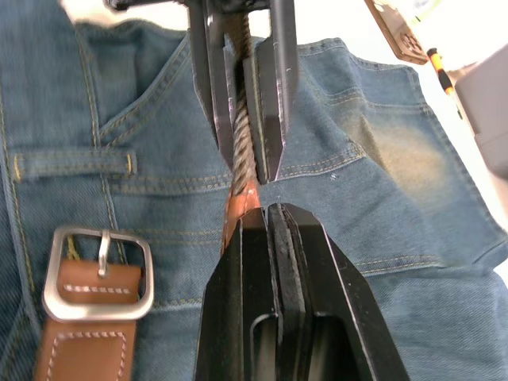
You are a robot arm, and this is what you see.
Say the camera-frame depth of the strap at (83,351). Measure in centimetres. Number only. 11.4
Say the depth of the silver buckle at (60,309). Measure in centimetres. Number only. 11.2
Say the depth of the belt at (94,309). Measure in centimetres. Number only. 12.0
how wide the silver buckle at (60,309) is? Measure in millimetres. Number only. 41
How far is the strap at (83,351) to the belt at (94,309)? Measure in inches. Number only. 0.6
